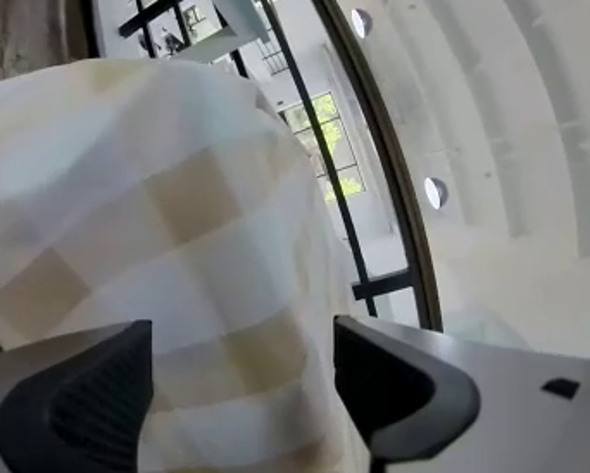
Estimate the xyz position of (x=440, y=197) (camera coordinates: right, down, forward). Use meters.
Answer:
(2.320, -0.560, 3.944)

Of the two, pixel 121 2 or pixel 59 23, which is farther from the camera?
pixel 121 2

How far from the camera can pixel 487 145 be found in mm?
3700

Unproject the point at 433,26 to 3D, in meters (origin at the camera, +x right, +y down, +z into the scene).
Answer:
(2.540, -3.437, 3.453)

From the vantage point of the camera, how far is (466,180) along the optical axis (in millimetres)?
4501

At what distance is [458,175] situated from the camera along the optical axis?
4707mm

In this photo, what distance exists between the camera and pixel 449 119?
4347 millimetres

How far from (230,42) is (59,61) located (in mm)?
730

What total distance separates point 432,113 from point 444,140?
2.002ft

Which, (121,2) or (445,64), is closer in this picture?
(121,2)

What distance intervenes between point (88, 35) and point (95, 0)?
18.9cm

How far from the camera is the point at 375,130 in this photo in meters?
0.803

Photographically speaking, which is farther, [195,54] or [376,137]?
[376,137]

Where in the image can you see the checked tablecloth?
(137,208)

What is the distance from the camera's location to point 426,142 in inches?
209.04

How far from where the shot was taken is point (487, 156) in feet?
12.391

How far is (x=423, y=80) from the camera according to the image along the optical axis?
14.724ft

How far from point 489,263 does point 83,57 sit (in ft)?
16.383
